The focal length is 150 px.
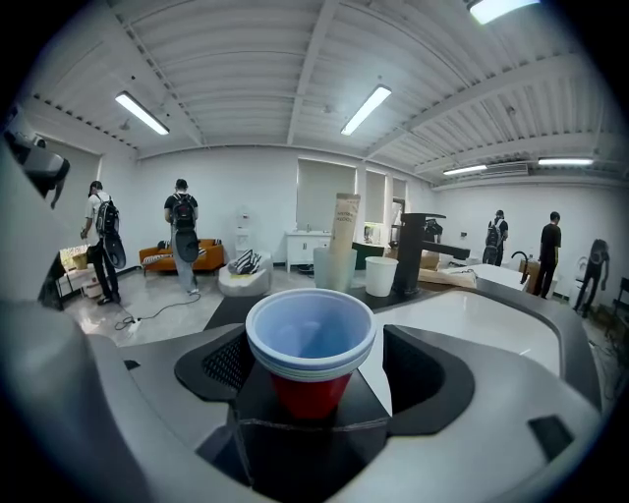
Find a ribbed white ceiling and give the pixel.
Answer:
(246, 70)

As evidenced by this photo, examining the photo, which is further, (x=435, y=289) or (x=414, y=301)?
(x=435, y=289)

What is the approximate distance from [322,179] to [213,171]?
96.15 inches

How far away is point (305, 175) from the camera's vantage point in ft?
10.231

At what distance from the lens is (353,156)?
3092 mm

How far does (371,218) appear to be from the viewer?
382.0 cm

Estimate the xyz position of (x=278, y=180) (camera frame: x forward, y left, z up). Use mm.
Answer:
(2981, 802, 1582)

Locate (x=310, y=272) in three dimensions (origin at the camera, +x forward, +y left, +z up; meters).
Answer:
(2.869, 0.109, -0.379)

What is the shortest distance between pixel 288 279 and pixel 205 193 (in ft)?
8.423

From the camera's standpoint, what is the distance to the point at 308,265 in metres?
3.013

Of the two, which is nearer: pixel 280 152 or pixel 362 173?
pixel 280 152

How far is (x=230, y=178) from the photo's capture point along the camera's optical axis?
271.5cm

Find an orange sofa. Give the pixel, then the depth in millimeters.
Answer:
[208, 256], 2316 millimeters

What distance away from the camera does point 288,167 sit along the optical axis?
298.1 centimetres

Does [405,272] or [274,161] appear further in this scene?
[274,161]

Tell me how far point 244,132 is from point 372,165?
10.374 feet

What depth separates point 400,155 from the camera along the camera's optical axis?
3036mm

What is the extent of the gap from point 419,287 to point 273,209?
3157mm

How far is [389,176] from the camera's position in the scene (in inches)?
142.78
